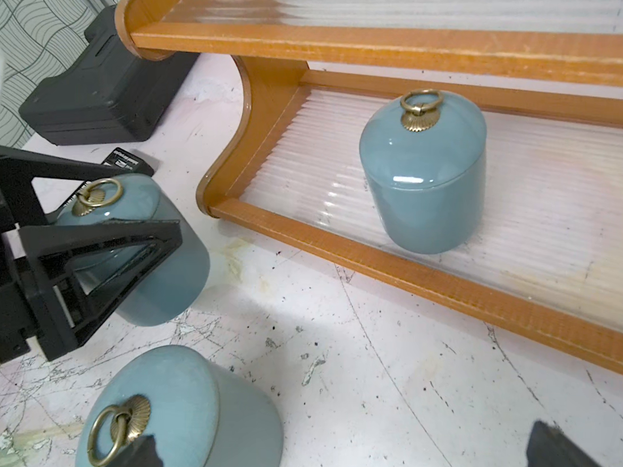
| the blue canister at pixel x=424, y=138 max extent | 9.8 cm |
| the blue canister at pixel x=424, y=138 span across | 6.9 cm |
